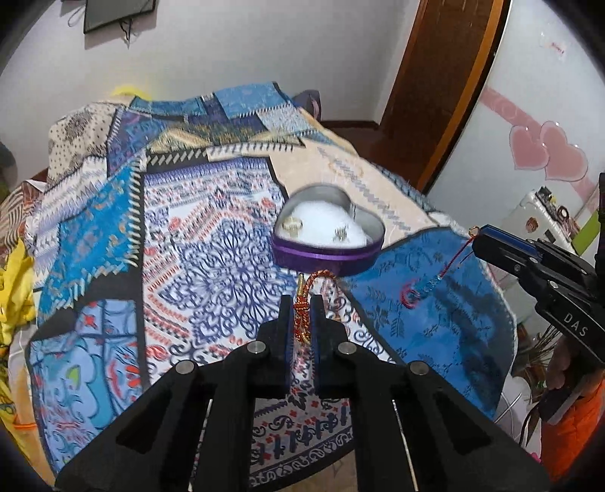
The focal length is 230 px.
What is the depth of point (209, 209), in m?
0.228
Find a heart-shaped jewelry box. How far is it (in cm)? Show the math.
Pixel: (293, 255)
Endpoints: (277, 217), (381, 247)
Apparent span = √((381 − 277)² + (247 − 217)²) = 108 px
Actual span ≈ 9.5 cm
Depth = focal length × actual span / apparent span = 230 × 9.5 / 108 = 20.2 cm
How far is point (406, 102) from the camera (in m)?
1.590
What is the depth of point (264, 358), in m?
0.075
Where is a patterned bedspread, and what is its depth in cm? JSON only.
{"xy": [156, 214], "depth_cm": 21.3}
